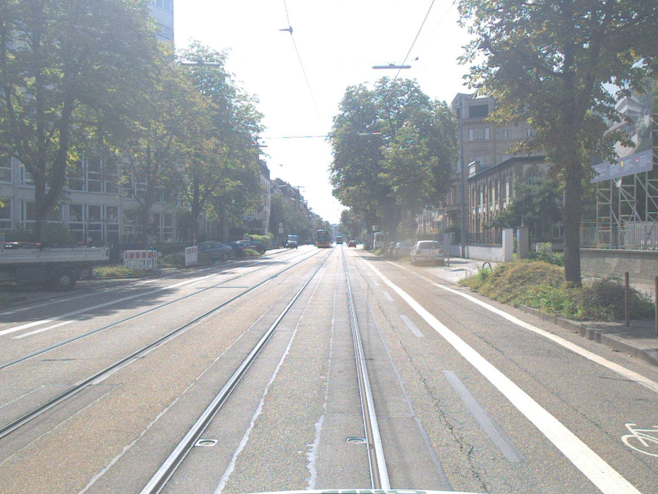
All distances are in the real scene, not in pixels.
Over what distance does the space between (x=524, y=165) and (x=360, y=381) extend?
52590mm

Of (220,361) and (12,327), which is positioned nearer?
(220,361)

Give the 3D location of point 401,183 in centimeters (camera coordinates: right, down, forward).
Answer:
(534, -442, 4864)

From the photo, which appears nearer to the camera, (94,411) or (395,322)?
(94,411)

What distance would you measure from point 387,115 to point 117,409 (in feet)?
200

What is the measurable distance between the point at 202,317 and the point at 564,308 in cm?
737

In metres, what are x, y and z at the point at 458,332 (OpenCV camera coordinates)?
(2.22, 1.40, 11.35)

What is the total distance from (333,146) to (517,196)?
20.4 meters

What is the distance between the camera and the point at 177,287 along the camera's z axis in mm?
21836

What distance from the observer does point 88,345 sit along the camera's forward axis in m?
10.2

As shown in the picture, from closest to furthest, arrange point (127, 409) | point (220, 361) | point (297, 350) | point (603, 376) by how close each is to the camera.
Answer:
1. point (127, 409)
2. point (603, 376)
3. point (220, 361)
4. point (297, 350)

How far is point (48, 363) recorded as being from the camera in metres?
8.77

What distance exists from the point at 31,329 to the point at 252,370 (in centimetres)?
604

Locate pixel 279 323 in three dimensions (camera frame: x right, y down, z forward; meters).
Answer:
(-0.93, 1.37, 12.52)

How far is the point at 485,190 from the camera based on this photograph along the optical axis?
2693 inches

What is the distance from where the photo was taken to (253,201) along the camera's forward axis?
6897 centimetres

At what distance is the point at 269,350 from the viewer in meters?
9.66

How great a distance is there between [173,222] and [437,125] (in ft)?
91.7

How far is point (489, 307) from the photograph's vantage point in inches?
605

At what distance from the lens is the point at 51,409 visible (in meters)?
6.52

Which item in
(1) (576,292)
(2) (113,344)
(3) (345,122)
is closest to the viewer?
(2) (113,344)

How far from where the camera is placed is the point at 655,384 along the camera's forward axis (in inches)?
299

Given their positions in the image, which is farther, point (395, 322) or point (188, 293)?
point (188, 293)
